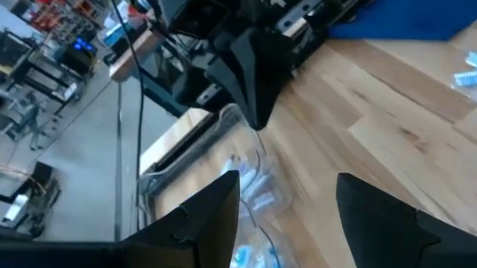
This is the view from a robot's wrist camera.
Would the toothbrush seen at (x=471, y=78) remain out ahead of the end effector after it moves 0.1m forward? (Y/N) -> Y
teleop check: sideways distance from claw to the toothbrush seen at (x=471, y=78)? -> 0.243m to the right
